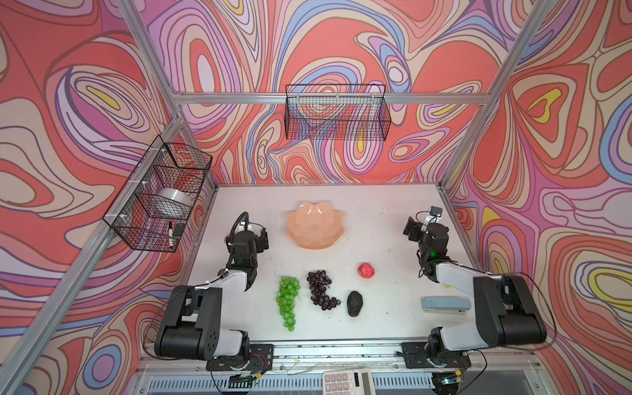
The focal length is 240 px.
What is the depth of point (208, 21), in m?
0.755
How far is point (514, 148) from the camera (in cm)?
82.8
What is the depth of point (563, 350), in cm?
66.7
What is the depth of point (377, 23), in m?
0.778
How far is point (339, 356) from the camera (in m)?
0.763
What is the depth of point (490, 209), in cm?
93.9
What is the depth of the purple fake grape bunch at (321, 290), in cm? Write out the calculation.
Real size: about 13.8 cm
Edge pixels: (313, 271), (329, 309)
Apparent size = sqrt((329 - 313)^2 + (309 - 271)^2) = 41 px
Depth = focal length * real size / apparent size = 240 * 13.8 / 41 = 80.8 cm
